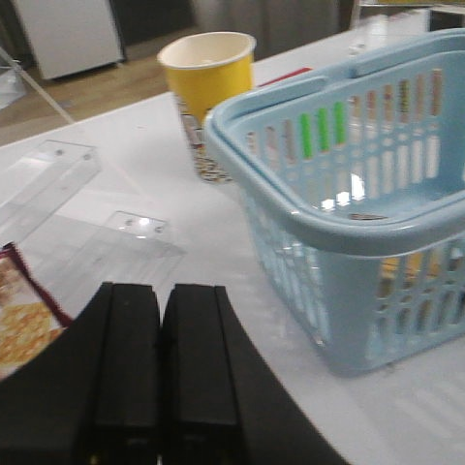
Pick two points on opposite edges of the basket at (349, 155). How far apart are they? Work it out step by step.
Real size ≈ 26.9 cm
Edge pixels: (332, 66), (425, 349)
Size in the image = √((425 - 332)² + (349 - 66)²) = 298 px
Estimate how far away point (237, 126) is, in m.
0.45
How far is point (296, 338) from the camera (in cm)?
44.5
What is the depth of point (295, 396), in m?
0.40
